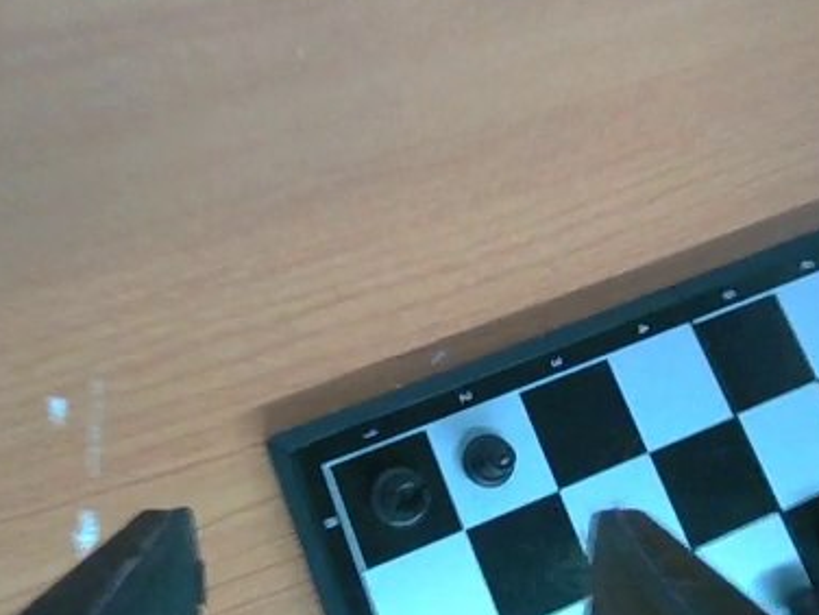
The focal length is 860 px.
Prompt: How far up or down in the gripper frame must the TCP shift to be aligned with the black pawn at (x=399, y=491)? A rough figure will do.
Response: The up/down move of the end effector in its own frame that lines it up with the black pawn at (x=399, y=491) is 10 centimetres down.

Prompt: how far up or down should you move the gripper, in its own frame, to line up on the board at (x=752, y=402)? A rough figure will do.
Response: The up/down move of the end effector in its own frame that lines it up with the board at (x=752, y=402) is 9 centimetres down.

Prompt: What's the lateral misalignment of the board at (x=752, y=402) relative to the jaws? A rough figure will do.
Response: The sideways correction needed to align the end effector with the board at (x=752, y=402) is 12 centimetres to the right.

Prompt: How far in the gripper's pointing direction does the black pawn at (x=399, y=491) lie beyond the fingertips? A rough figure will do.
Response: Along the gripper's pointing direction, the black pawn at (x=399, y=491) lies ahead of the fingertips by 13 centimetres.

